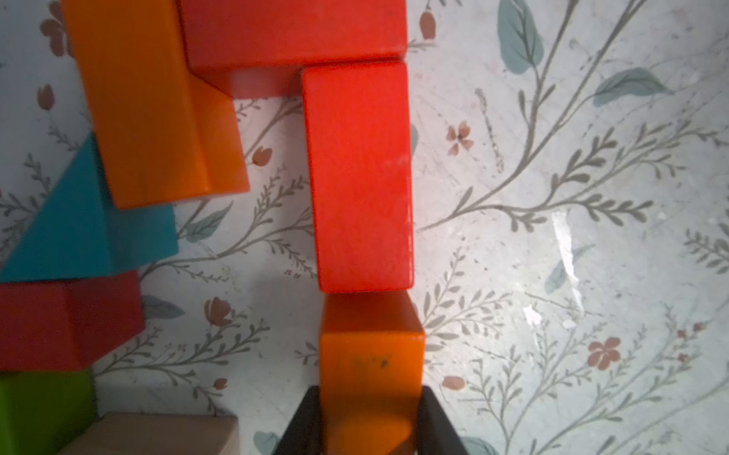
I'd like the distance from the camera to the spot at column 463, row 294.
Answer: 11.4 centimetres
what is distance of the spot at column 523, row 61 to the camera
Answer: 10.3 centimetres
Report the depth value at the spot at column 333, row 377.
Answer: 8.1 centimetres
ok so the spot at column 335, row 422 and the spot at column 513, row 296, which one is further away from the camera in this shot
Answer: The spot at column 513, row 296
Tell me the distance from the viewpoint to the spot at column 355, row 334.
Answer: 8.0 centimetres
